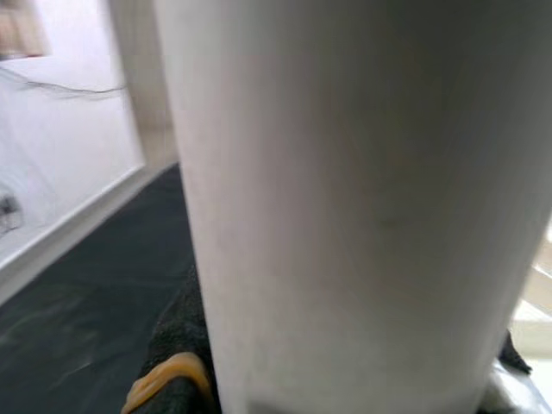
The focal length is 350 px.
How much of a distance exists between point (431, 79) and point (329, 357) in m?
0.049

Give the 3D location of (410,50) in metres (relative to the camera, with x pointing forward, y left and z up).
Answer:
(0.043, -0.017, 0.018)

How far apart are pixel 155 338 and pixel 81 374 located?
0.213 m

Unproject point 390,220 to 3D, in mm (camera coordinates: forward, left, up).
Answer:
(50, -17, -3)

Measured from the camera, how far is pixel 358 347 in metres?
0.062

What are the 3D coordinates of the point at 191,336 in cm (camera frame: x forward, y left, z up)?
(6.8, 1.6, -2.6)

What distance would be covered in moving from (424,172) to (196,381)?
0.172 ft

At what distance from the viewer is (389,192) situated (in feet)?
0.160

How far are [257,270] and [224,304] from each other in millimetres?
12

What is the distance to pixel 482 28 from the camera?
0.137ft

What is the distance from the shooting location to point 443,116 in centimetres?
4.5

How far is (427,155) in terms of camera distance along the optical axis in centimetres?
4.6

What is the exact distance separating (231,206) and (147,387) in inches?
1.34

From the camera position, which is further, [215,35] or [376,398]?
[376,398]

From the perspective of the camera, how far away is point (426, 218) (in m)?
0.050

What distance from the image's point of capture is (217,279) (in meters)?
0.063

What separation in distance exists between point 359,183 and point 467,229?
0.059 feet

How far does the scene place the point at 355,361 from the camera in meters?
0.063

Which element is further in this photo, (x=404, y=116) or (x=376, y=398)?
(x=376, y=398)

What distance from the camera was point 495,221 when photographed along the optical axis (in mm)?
51
